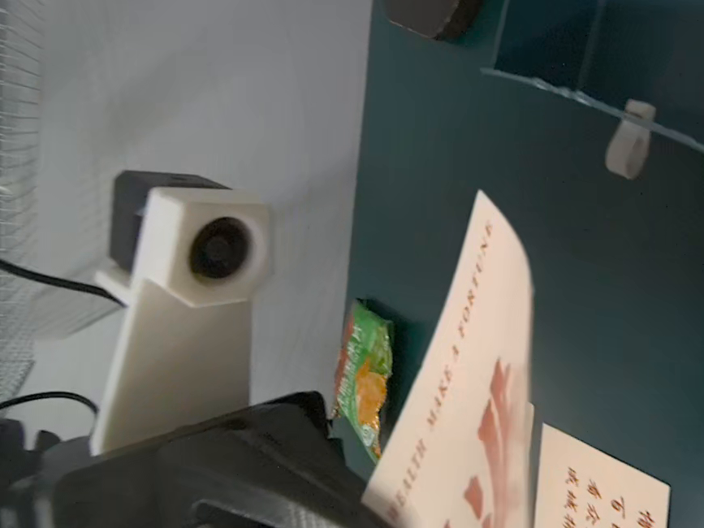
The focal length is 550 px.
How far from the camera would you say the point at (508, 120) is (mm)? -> about 374 millimeters
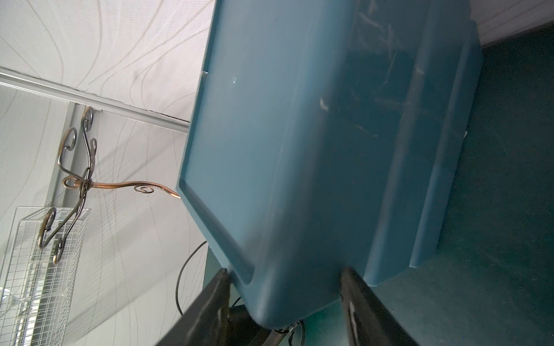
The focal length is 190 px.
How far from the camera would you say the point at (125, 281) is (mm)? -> about 601 millimeters
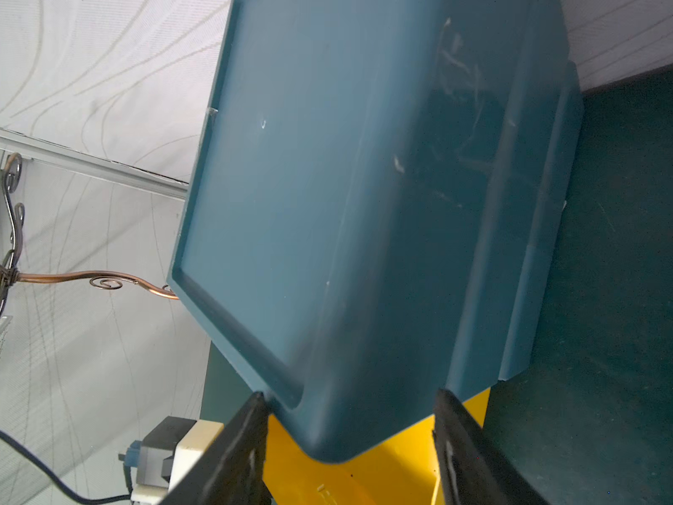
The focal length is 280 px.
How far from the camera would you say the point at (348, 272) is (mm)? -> about 87 millimeters
